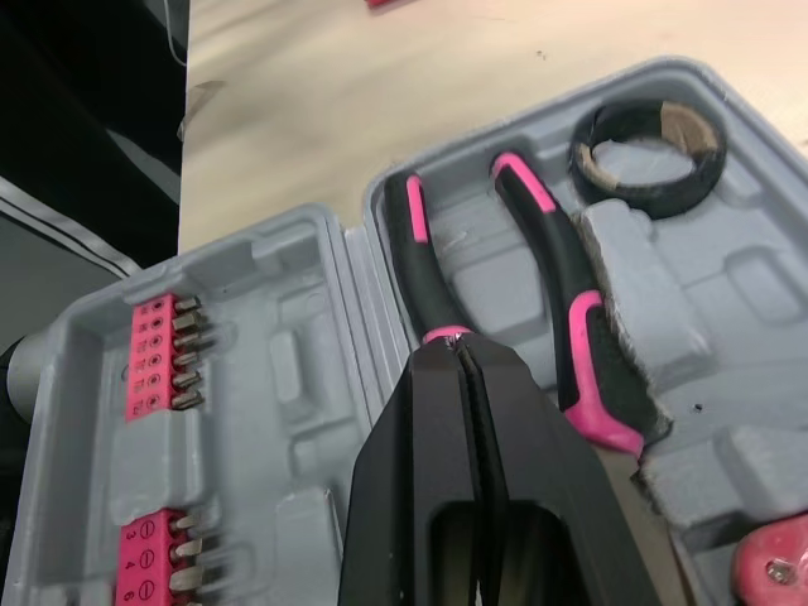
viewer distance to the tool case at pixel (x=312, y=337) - 16.7 cm
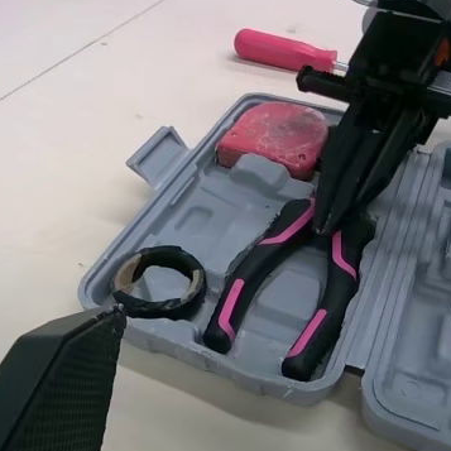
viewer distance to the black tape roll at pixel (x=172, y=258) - 23.4 cm
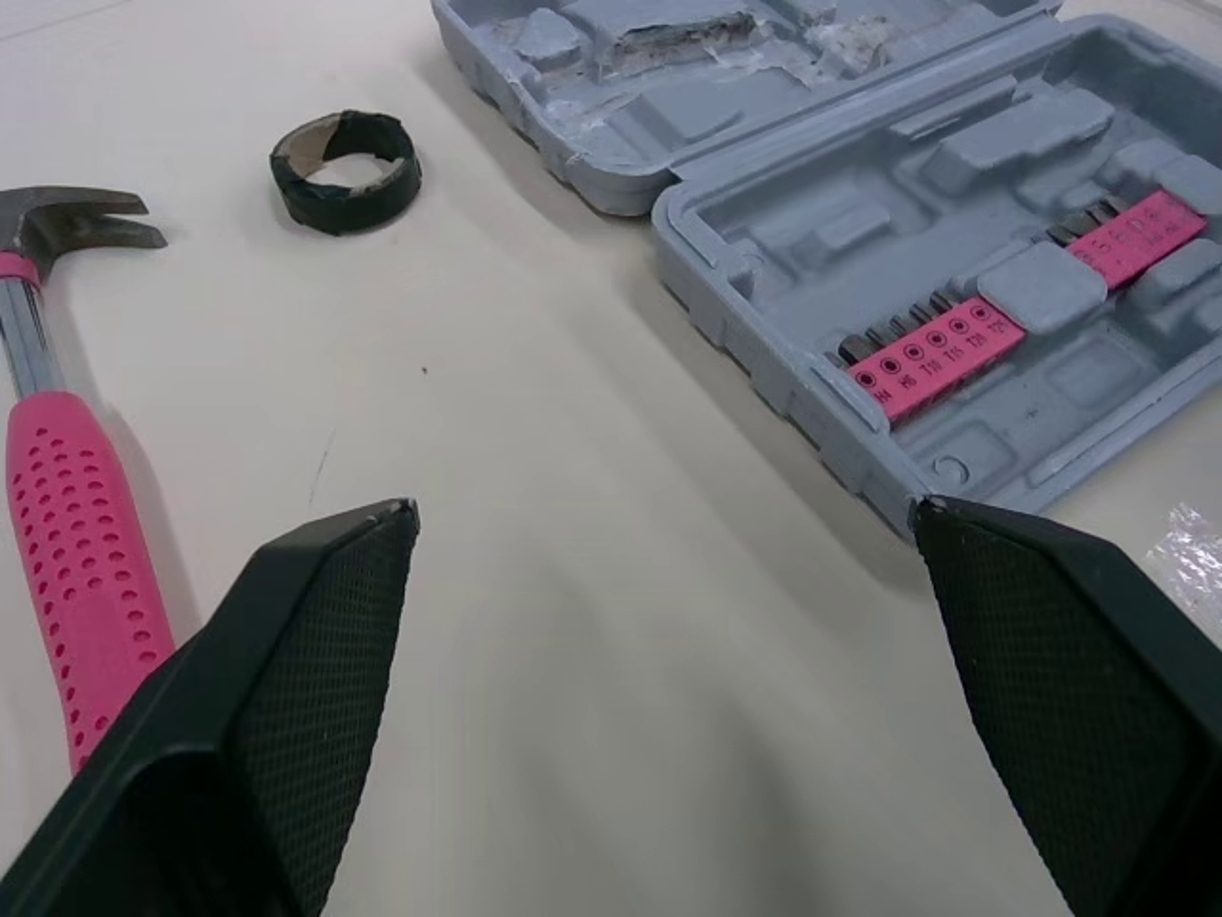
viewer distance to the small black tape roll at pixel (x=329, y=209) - 21.0 cm
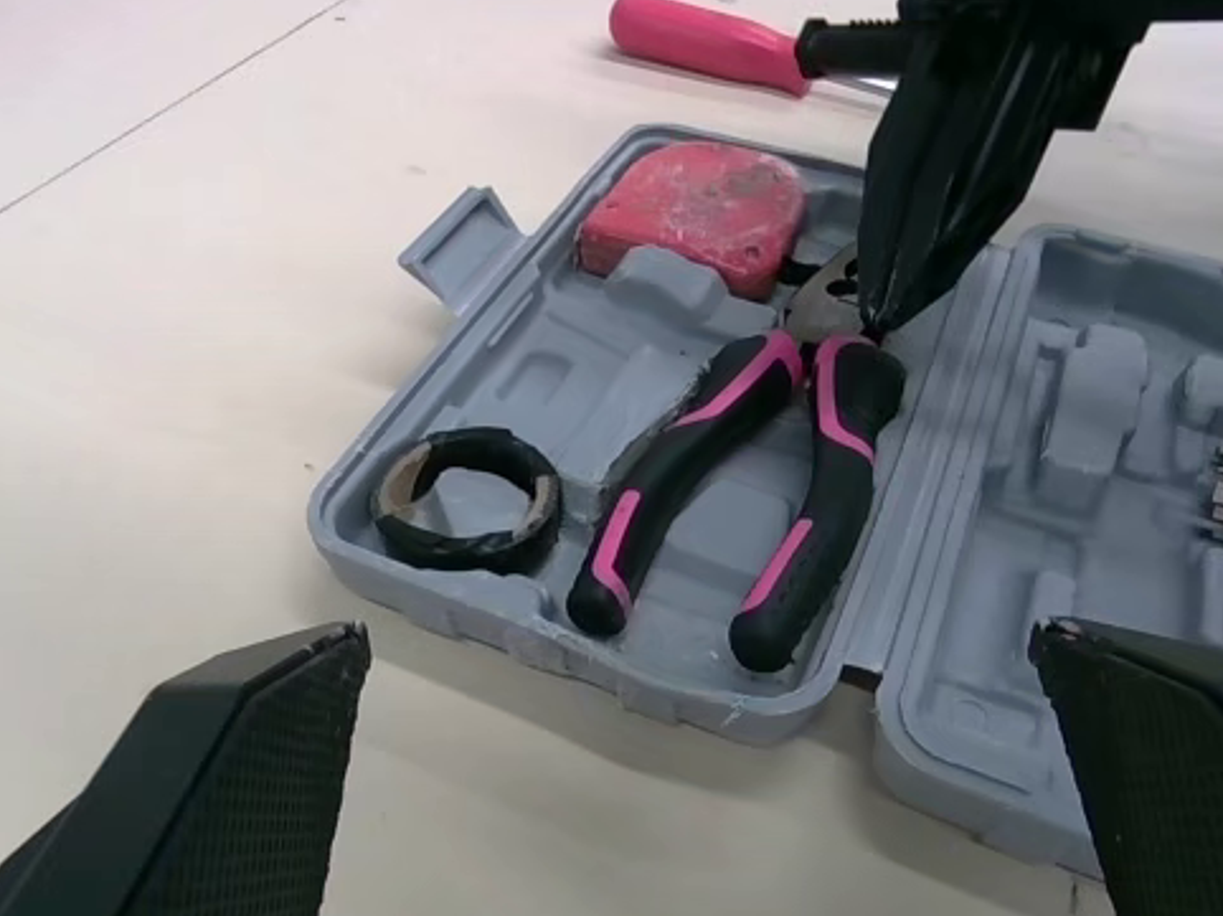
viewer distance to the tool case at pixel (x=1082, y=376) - 25.3 cm
